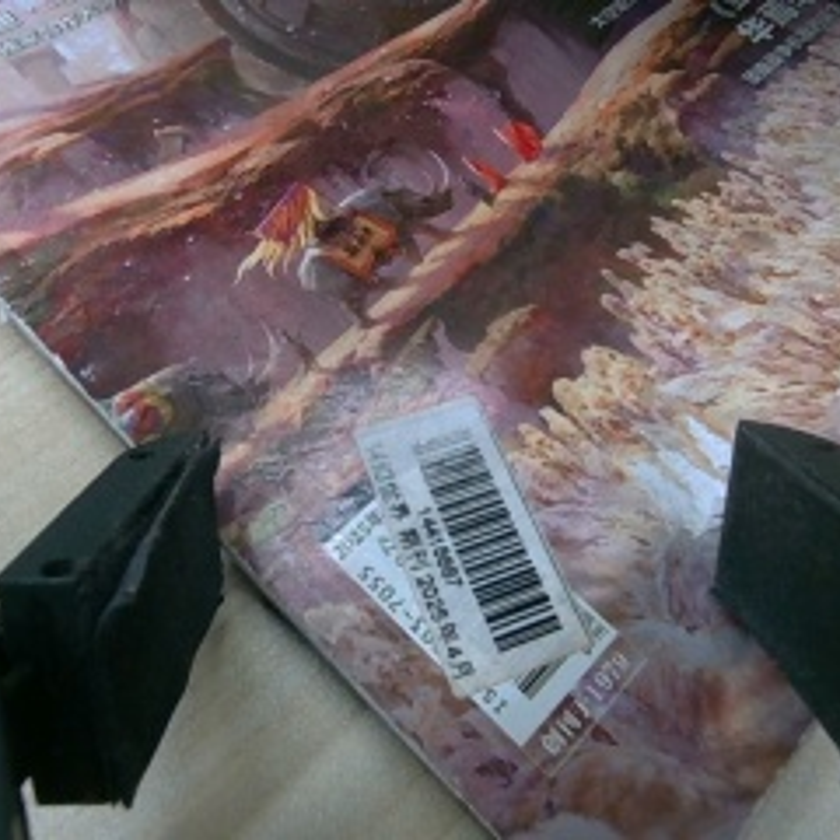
> What's the actual width across the barcode sticker @ (470, 551)? I need it in cm.
~1.9 cm.
> Work out whether the magazine or the barcode sticker @ (470, 551) is the more distant one.
The magazine.
> The barcode sticker @ (470, 551) length? I need it in cm.
~3.8 cm.
